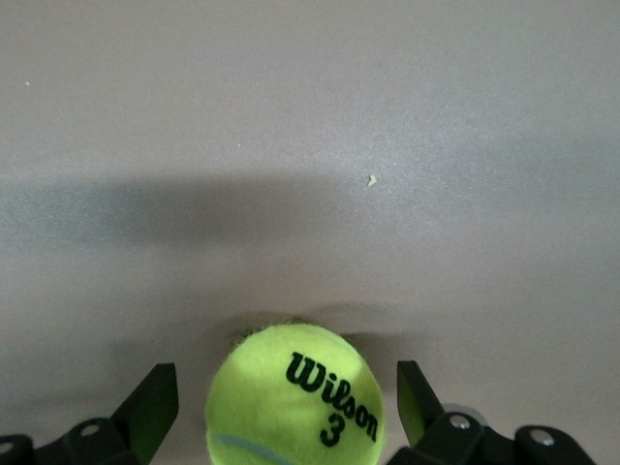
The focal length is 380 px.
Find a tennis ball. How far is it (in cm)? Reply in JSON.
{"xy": [295, 399], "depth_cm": 12.0}
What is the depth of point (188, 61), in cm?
16.0
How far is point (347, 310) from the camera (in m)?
0.173
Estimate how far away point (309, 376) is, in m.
0.124
